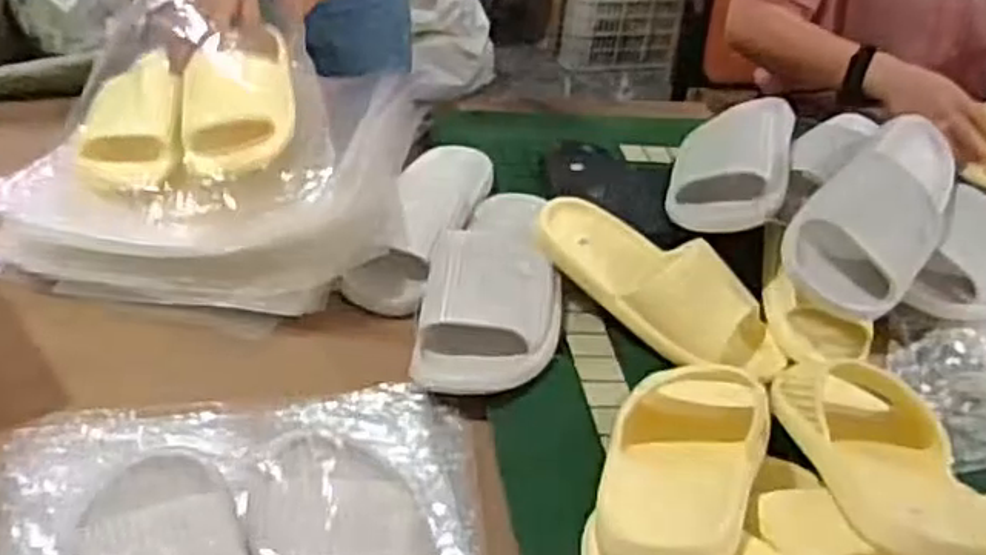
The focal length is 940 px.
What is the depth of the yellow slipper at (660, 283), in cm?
86.6
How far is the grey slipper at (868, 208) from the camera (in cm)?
85.9
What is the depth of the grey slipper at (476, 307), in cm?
87.6
